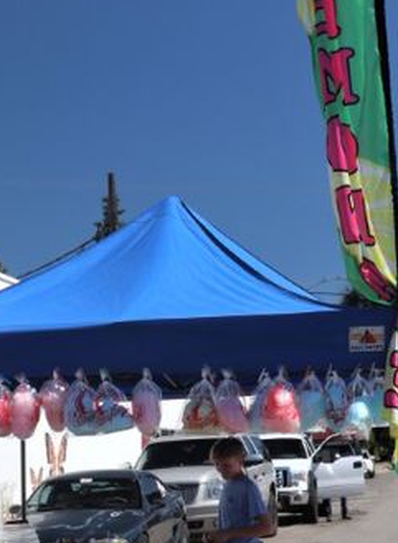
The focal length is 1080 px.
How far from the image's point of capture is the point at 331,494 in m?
22.5

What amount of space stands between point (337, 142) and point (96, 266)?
230 cm

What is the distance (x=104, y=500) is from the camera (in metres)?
12.7

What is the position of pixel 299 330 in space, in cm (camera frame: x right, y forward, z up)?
(62, 668, -37)

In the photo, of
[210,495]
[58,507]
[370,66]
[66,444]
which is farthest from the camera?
[66,444]

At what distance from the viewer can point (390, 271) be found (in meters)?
6.39

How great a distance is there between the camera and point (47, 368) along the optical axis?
22.7 feet

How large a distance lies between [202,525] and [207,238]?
872 cm

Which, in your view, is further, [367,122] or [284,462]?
[284,462]

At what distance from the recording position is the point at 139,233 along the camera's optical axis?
27.7ft

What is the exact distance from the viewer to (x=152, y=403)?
6.96 meters

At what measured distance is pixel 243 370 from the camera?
673 cm

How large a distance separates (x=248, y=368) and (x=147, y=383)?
0.68 meters

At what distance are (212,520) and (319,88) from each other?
10.6 meters

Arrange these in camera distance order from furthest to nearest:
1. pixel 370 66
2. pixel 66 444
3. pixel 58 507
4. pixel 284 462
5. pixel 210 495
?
pixel 66 444 > pixel 284 462 > pixel 210 495 > pixel 58 507 > pixel 370 66

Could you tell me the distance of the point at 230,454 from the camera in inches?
269

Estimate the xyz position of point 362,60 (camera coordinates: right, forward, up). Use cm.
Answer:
(94, 633, 122)

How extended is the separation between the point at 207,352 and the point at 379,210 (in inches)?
53.4

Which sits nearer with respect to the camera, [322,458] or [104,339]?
[104,339]

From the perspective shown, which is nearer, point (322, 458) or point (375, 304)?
point (375, 304)

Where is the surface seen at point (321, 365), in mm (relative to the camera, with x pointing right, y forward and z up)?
(747, 6650, -577)

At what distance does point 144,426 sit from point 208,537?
33.8 inches

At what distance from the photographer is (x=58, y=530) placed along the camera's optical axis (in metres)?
11.3
